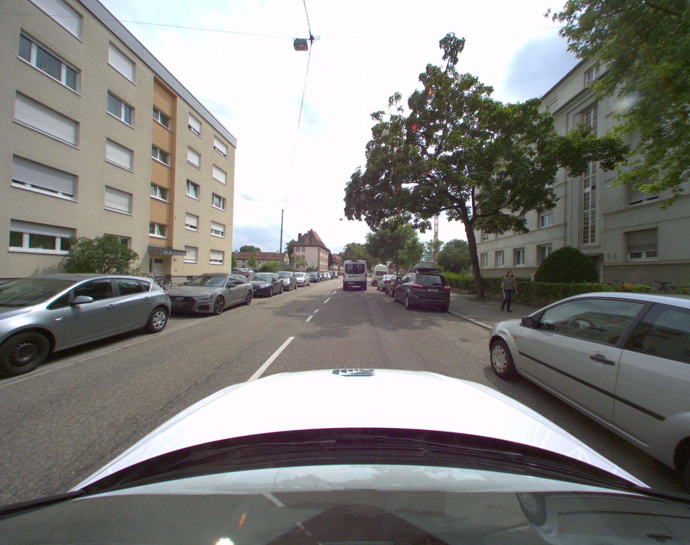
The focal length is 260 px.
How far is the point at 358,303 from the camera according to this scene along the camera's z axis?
501 inches

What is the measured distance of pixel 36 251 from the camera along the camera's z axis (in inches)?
473

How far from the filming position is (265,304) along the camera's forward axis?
500 inches

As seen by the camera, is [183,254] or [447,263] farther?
[447,263]

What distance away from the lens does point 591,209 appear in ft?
56.7

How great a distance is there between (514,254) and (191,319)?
87.7ft

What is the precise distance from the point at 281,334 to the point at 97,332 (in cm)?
354

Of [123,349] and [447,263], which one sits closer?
[123,349]

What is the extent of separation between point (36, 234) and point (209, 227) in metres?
12.9

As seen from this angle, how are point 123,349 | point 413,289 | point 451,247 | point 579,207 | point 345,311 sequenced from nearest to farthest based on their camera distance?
point 123,349
point 345,311
point 413,289
point 579,207
point 451,247

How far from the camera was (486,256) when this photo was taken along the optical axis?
30176mm

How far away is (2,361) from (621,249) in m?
23.6

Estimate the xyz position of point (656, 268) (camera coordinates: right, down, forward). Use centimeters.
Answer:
(1558, -11, 1311)

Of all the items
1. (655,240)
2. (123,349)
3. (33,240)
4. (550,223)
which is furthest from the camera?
(550,223)

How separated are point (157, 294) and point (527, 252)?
26.4m

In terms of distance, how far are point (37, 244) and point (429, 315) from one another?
60.2ft

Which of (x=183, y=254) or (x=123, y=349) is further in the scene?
(x=183, y=254)

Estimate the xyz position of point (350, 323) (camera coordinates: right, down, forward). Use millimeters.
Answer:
(11, 1527, 7519)

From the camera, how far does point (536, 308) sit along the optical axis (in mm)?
3444

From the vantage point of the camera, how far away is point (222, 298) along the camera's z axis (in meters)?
9.74

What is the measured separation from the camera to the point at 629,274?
14.4 metres

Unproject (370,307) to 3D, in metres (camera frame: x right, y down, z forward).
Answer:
(0.87, 1.55, 11.10)

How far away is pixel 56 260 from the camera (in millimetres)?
12689
